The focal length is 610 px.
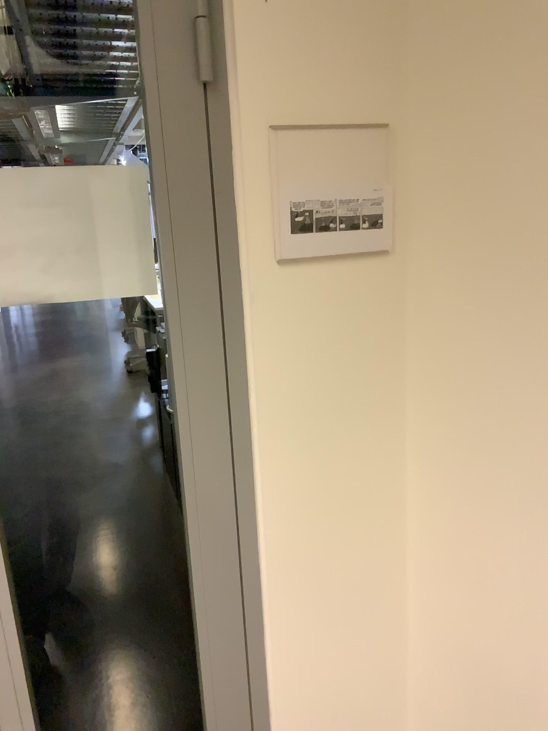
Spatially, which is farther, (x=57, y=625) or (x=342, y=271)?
(x=57, y=625)

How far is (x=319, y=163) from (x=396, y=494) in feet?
2.13

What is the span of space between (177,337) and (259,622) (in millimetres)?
590

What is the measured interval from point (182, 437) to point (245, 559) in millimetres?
284

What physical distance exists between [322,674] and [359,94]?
111cm

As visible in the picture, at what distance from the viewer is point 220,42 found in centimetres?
94

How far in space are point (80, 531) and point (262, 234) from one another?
100 inches

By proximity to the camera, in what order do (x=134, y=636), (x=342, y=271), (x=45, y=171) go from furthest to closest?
(x=134, y=636)
(x=342, y=271)
(x=45, y=171)

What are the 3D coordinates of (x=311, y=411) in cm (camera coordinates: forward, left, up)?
(111, -7, -10)

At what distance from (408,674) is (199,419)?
0.73 meters

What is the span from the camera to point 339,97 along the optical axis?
3.29 ft

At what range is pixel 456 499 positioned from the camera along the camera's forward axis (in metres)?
1.04

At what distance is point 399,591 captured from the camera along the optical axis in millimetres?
1261

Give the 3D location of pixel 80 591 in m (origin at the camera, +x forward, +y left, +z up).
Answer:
(2.65, 0.84, -1.02)

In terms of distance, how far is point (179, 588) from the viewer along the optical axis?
261cm

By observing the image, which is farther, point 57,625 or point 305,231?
point 57,625

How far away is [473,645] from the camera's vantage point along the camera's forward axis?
104cm

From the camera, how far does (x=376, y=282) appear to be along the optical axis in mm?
1096

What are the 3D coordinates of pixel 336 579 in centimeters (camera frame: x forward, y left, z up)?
(121, -13, -44)

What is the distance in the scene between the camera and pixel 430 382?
1083 millimetres

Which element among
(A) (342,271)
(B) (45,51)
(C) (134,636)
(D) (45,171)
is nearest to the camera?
(D) (45,171)

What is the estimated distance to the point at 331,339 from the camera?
109cm

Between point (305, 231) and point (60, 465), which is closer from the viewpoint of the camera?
point (305, 231)
